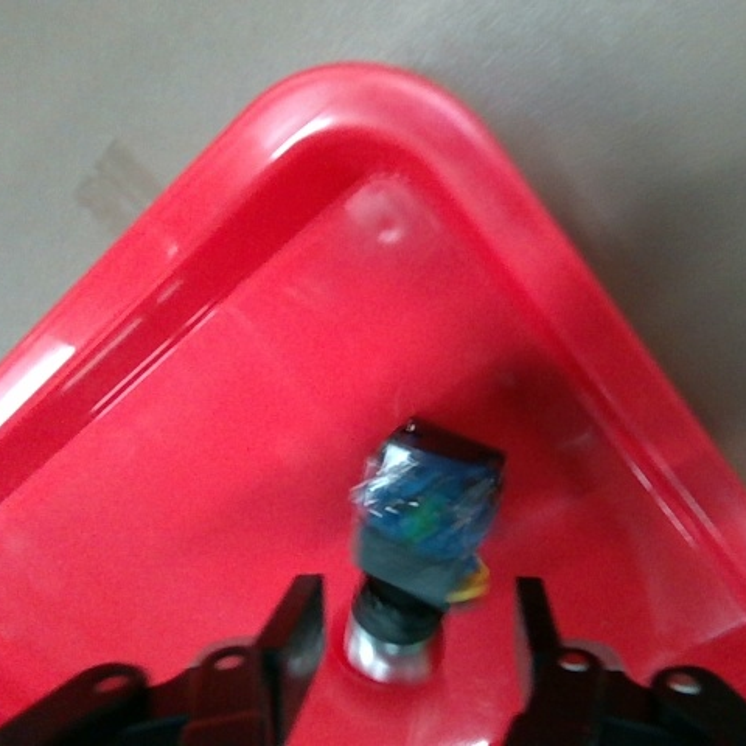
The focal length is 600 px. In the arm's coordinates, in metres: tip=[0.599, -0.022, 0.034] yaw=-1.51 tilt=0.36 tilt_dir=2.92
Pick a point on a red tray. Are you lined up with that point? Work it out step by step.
Red tray: at (352, 271)
Spot straight below the gripper: (422, 583)
Gap right in the image: about -0.021 m
Gap up in the image: about 0.081 m
Image right, in the arm's axes = (cos(yaw), sin(yaw)) = (cos(-1.51), sin(-1.51)) = (0.061, -0.998)
Image up, in the arm's axes = (-sin(yaw), cos(yaw)) = (0.998, 0.061)
Move = gap right * image right + gap up * image up = -0.021 * (0.061, -0.998) + 0.081 * (0.998, 0.061) = (0.080, 0.026) m
Goal = tip + move = (0.599, -0.022) + (0.080, 0.026) = (0.679, 0.004) m
Length of the move = sqrt(0.080^2 + 0.026^2) = 0.084 m
Lined up (within 0.02 m)? 0.084 >= 0.02, so no
